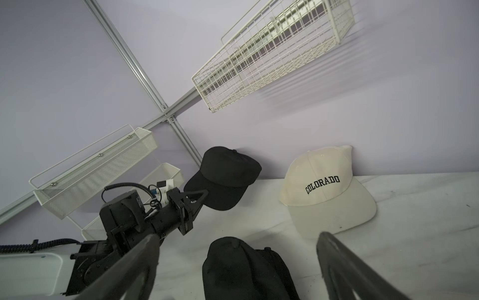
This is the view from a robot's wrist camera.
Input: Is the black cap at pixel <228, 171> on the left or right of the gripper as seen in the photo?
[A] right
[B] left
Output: B
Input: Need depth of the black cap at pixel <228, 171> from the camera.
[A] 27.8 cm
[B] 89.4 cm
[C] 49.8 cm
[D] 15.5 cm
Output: C
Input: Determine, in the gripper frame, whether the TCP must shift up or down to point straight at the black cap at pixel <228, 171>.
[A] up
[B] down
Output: B
